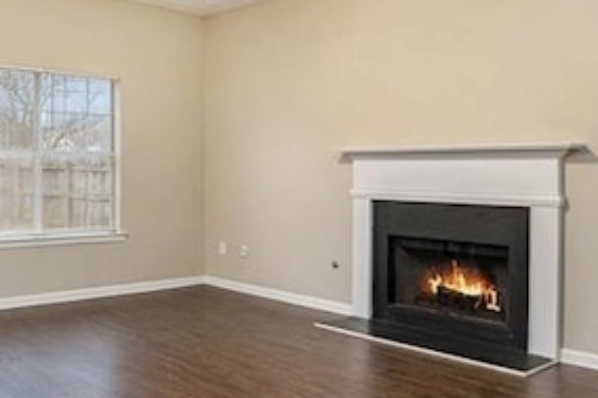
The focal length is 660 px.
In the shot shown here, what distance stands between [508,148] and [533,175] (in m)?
0.23

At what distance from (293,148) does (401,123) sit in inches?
42.4

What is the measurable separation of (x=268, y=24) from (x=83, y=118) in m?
1.96

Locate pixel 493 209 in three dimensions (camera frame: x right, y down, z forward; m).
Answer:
(1.27, 0.06, 4.88)

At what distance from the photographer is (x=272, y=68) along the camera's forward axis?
619 cm

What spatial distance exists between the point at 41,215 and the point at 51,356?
1.95 m

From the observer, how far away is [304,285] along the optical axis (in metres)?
6.01

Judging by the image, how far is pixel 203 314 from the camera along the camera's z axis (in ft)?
17.9

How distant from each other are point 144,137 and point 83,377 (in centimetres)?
312

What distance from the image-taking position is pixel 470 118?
5063mm

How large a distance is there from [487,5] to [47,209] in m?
3.89

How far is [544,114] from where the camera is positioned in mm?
4747

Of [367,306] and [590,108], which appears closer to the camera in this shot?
[590,108]

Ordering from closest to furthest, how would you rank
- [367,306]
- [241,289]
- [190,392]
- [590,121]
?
1. [190,392]
2. [590,121]
3. [367,306]
4. [241,289]

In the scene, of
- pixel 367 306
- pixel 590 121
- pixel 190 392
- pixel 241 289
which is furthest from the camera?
pixel 241 289

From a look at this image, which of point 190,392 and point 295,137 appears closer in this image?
point 190,392

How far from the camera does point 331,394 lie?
371 cm

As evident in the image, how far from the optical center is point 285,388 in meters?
3.76

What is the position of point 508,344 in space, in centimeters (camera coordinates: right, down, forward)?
(133, 95, 482)

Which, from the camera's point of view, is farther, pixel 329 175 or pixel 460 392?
pixel 329 175

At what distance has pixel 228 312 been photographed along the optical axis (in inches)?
220

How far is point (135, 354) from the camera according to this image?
417cm

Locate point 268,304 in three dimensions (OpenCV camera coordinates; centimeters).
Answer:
(-31, 94, 601)
